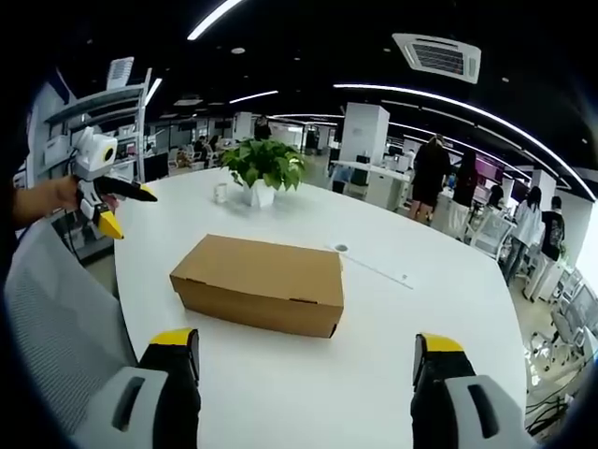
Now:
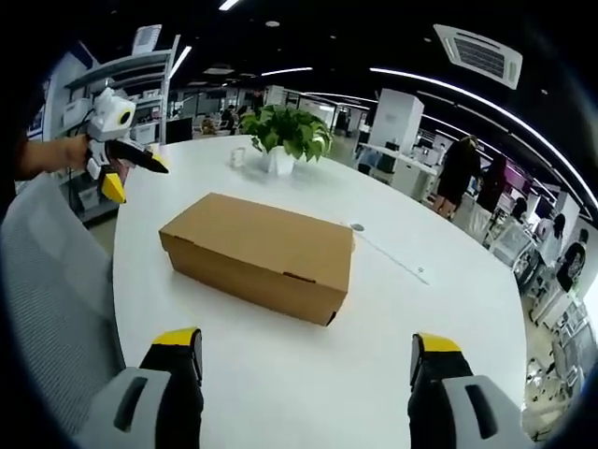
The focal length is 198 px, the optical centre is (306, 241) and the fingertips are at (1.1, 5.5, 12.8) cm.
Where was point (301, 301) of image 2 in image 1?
[302, 320]
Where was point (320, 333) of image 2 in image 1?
[322, 345]
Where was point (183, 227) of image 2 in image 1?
[190, 270]
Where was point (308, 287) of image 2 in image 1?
[309, 307]
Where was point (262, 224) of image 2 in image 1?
[260, 259]
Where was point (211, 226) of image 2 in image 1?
[216, 266]
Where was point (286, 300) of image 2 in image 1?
[289, 321]
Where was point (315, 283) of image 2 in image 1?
[317, 304]
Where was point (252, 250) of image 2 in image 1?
[257, 283]
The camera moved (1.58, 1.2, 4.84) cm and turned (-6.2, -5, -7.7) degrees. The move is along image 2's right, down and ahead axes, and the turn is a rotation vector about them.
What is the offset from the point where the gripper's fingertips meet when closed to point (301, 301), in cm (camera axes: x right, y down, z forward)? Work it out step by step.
In image 1: (302, 320)
Lens distortion: small
Corrected for the turn = (302, 320) rotated by (6.2, 5, 7.7) degrees = (310, 296)
Parallax in x = 310 - 301 = 9 px, too small to triangulate
Depth by eye ≈ 25.9 cm
Right of the camera ≈ -0.7 cm
Down from the camera ≈ 8.1 cm
From the fingertips = (right, down, depth) - fingertips = (-0.7, 8.1, 25.9) - (1.1, 5.5, 12.8) = (-1.8, 2.6, 13.1) cm
Is that point where the fingertips would close? no
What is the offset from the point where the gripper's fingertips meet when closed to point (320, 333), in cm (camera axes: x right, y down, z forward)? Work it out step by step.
In image 1: (322, 345)
Lens distortion: too large to triangulate
Depth by eye ≈ 27.2 cm
Right of the camera ≈ 2.1 cm
Down from the camera ≈ 13.7 cm
From the fingertips = (right, down, depth) - fingertips = (2.1, 13.7, 27.2) - (1.1, 5.5, 12.8) = (1.0, 8.2, 14.4) cm
Is that point where the fingertips would close? no
